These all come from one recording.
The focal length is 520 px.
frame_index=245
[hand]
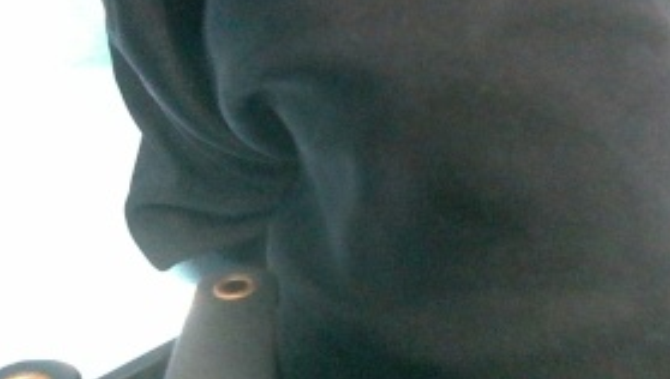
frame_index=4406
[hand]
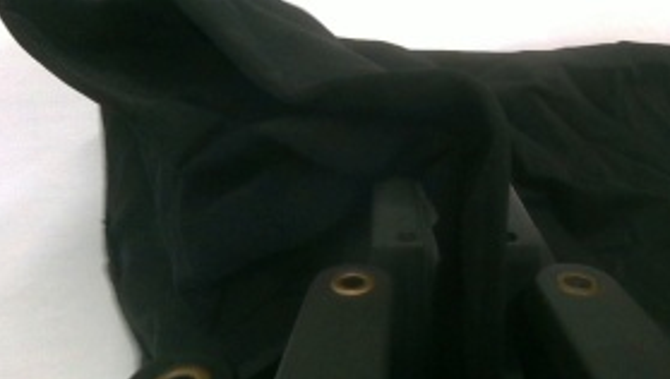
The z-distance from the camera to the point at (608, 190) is 20 centimeters.
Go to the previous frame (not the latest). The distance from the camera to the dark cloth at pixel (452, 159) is 6 centimeters.
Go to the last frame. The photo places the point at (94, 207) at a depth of 16 centimeters.
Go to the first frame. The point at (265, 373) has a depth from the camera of 7 centimeters.
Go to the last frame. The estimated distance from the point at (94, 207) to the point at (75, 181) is 1 centimeter.
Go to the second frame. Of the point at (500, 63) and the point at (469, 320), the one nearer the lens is the point at (469, 320).
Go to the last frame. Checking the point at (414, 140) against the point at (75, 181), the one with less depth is the point at (414, 140).
